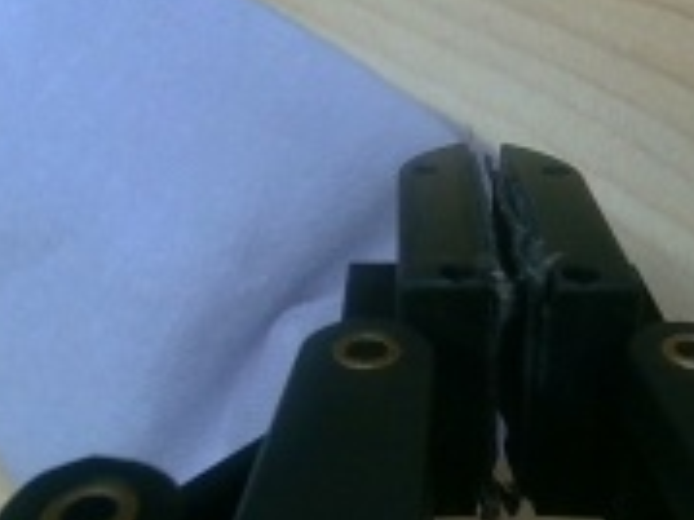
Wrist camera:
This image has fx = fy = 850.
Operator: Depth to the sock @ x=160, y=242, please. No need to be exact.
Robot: 4 inches
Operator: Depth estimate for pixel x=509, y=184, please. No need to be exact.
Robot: 4 inches
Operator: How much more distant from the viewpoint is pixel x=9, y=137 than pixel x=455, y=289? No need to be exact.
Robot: 2 inches
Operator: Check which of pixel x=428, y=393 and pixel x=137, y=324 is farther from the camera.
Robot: pixel x=137, y=324
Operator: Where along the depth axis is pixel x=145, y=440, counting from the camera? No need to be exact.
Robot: 5 inches
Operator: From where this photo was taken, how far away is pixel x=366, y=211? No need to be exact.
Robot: 5 inches
